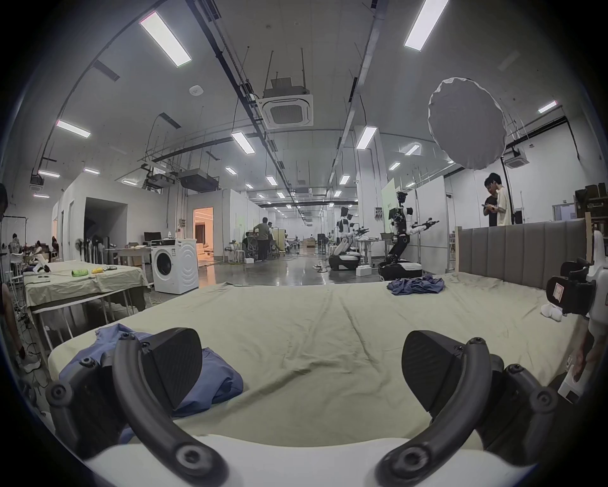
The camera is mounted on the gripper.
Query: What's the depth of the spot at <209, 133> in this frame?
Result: Seen from the camera, the spot at <209, 133> lies at a depth of 544 cm.
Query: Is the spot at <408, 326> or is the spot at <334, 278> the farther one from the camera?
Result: Of the pair the spot at <408, 326> and the spot at <334, 278>, the one farther out is the spot at <334, 278>.
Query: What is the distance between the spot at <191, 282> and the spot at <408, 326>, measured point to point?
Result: Between the spot at <191, 282> and the spot at <408, 326>, the distance is 302 cm.
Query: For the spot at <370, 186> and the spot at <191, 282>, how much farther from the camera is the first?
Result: The depth of the spot at <370, 186> exceeds that of the spot at <191, 282> by 369 cm.
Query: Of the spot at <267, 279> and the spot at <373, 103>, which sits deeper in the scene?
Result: Comparing how far the spot at <267, 279> and the spot at <373, 103> are from the camera, the farther is the spot at <373, 103>.
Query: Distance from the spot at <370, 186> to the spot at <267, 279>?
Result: Taking depth into account, the spot at <267, 279> and the spot at <370, 186> are 507 cm apart.
